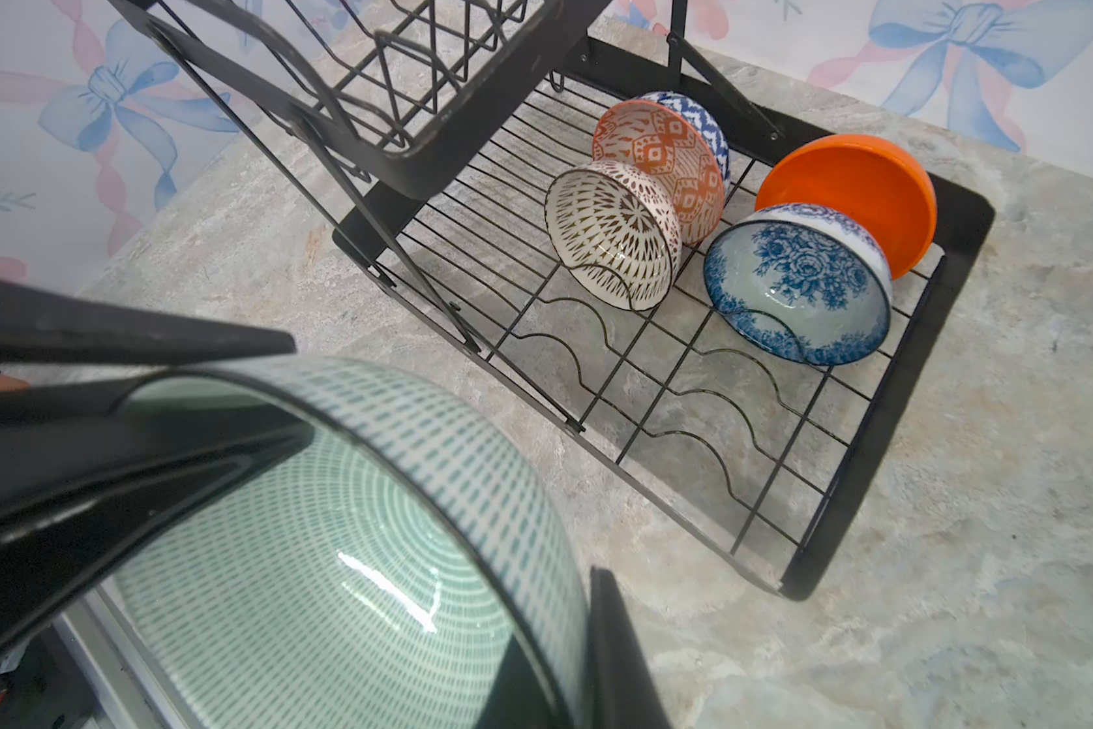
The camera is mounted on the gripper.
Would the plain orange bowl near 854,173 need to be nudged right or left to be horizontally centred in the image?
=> left
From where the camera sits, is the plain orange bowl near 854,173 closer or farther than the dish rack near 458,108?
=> farther
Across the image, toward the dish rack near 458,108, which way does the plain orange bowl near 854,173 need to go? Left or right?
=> left
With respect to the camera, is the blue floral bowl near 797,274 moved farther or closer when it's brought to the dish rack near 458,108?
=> closer
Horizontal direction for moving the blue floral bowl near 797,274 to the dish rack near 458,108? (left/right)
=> left
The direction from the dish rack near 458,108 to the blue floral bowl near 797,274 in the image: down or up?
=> down
